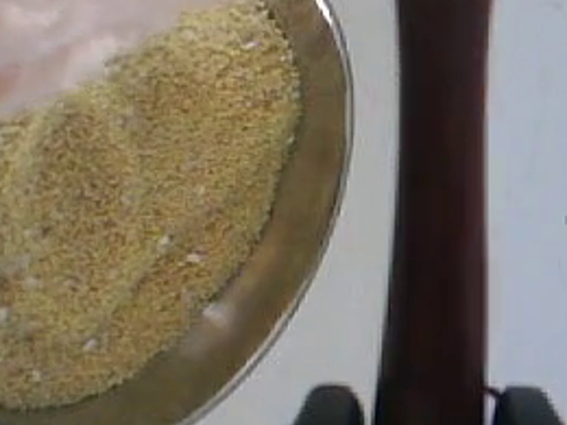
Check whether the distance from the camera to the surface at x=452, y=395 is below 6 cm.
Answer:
nope
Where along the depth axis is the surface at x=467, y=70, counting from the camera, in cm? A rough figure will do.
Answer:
~10 cm
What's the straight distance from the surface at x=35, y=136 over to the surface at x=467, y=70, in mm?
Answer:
~187 mm
